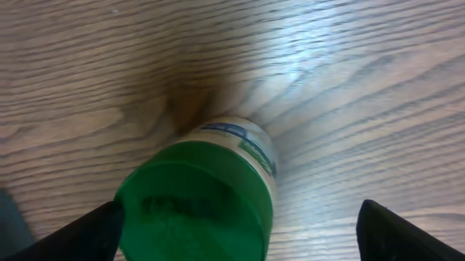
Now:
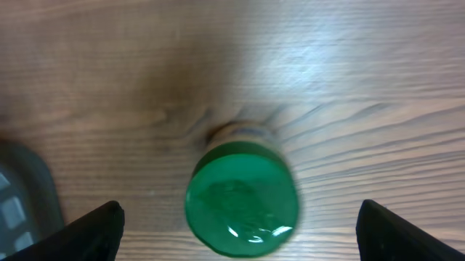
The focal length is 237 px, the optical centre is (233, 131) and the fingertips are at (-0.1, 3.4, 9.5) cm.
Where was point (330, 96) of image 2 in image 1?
[319, 57]
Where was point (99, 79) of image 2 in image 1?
[39, 85]
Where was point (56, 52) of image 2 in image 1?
out of view
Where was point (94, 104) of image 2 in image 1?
[39, 114]
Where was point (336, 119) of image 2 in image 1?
[329, 86]
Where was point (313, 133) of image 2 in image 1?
[301, 108]
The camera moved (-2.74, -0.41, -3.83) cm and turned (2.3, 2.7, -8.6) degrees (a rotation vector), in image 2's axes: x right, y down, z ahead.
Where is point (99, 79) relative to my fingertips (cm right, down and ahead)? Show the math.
In image 1: (39, 85)
Lens distortion: small
With the camera's turn undone = (39, 85) rotated by (-2.3, -2.7, 8.6) degrees = (30, 63)
Disparity in x = 30 - 99 = -69 px
Pixels from centre = 30 - 233 = -203 px
Depth = (focal length * move right - pixels from centre * move ahead) / disparity = (237 * (-2.74) - (-203) * (-3.83)) / (-69) = (-649.38 - 777.49) / (-69) = -1426.87 / (-69) = 20.7 cm
Right of the camera = (x - centre x) * depth / focal length = (99 - 233) * 20.7 / 237 = -11.7 cm
Down from the camera = (y - centre y) * depth / focal length = (79 - 131) * 20.7 / 237 = -4.5 cm
Offset = (right, down, depth) - fingertips = (-11.7, -4.5, 20.7) - (-0.1, 3.4, 9.5) = (-11.6, -7.9, 11.2) cm
If I closed now, would that point be between the fingertips? no
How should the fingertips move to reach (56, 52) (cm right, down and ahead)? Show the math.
In image 1: out of view, so can't triangulate
Estimated depth ≈ 19.9 cm
Right of the camera ≈ -15.1 cm
Down from the camera ≈ -6.7 cm
Offset = (right, down, depth) - fingertips = (-15.1, -6.7, 19.9) - (-0.1, 3.4, 9.5) = (-15.0, -10.1, 10.4) cm
If I closed now, would that point be between the fingertips? no
